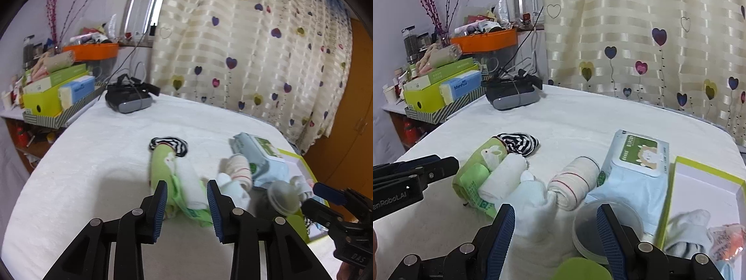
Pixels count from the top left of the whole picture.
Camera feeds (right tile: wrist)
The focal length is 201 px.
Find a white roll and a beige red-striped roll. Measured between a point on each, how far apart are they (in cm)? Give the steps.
White roll: at (503, 179), depth ~ 26.7 cm
Beige red-striped roll: at (574, 181), depth ~ 24.5 cm
Gap in the image plane ~ 9.4 cm
Depth gap = 26.7 - 24.5 = 2.2 cm
Distance = sqrt(gap in the image plane**2 + depth gap**2) = sqrt(9.4**2 + 2.2**2) = 9.7 cm
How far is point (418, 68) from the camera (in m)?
0.762
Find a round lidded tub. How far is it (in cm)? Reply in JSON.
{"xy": [587, 229], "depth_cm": 17.6}
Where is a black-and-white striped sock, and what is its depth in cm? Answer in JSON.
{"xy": [519, 142], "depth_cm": 35.2}
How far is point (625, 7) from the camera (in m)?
0.491
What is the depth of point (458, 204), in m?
0.273
